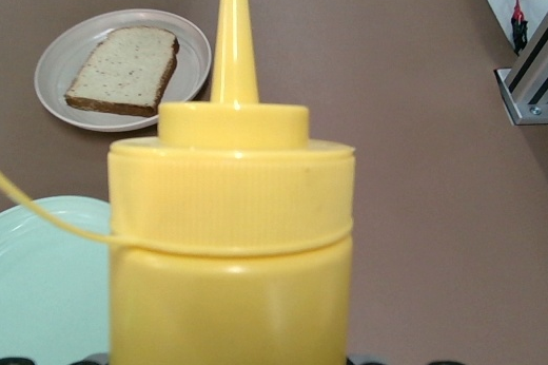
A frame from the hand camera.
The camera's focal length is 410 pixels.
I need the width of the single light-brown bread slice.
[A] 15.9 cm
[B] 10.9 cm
B
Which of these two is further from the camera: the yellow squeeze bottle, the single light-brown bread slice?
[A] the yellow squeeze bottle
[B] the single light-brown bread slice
B
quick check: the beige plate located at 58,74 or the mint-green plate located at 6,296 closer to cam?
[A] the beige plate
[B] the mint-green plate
B
